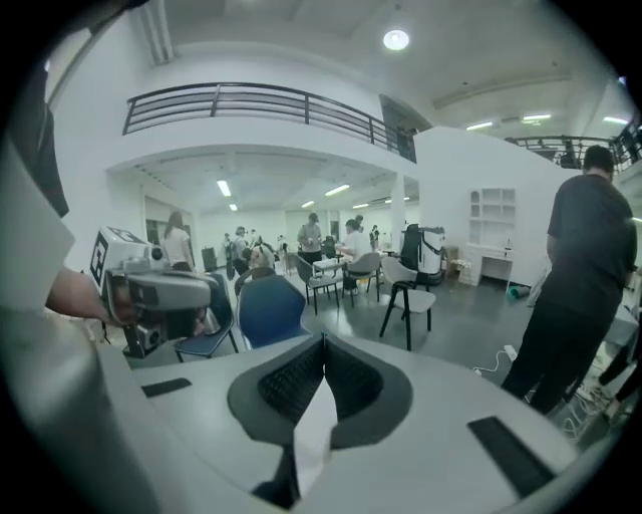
Which is closer to the camera if you compare the spot at pixel x=349, y=266 and the spot at pixel x=413, y=251?
=> Looking at the spot at pixel x=349, y=266 and the spot at pixel x=413, y=251, the camera sits closer to the spot at pixel x=349, y=266.
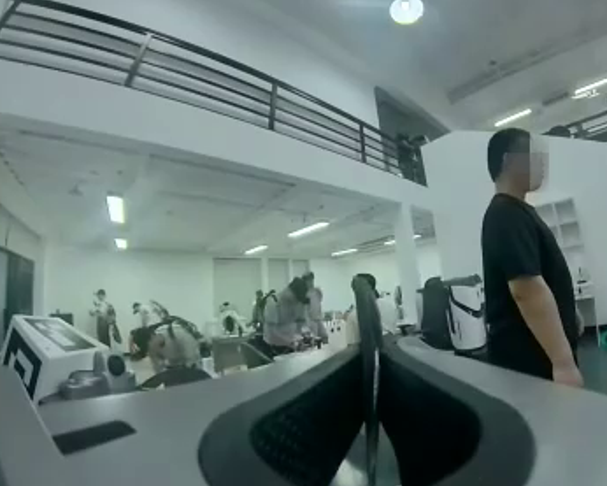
Which is closer to the camera if you compare the spot at pixel x=288, y=106 and the spot at pixel x=192, y=97?
=> Looking at the spot at pixel x=288, y=106 and the spot at pixel x=192, y=97, the camera sits closer to the spot at pixel x=192, y=97.
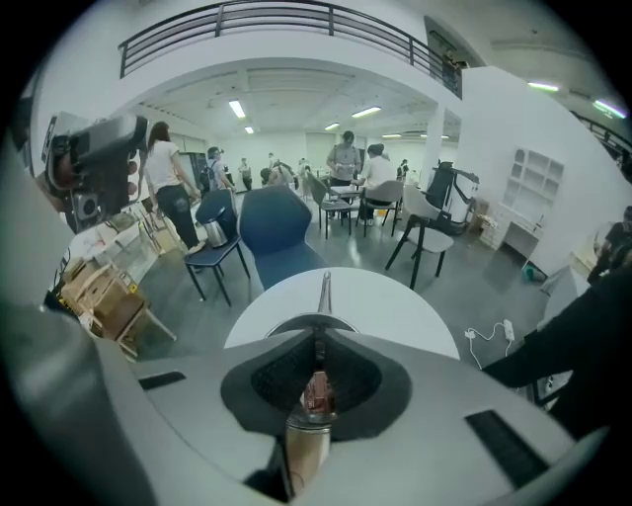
Which is closer to the camera if you compare the spot at pixel x=199, y=253 and the spot at pixel x=243, y=148?
=> Looking at the spot at pixel x=199, y=253 and the spot at pixel x=243, y=148, the camera sits closer to the spot at pixel x=199, y=253.
